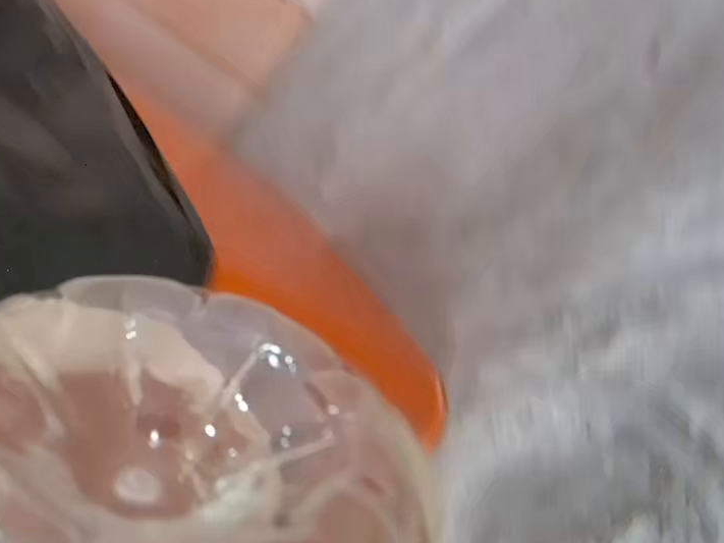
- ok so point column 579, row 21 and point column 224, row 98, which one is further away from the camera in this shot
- Point column 224, row 98.
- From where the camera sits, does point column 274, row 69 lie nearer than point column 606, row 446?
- No.
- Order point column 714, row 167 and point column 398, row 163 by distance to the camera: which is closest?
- Point column 714, row 167.
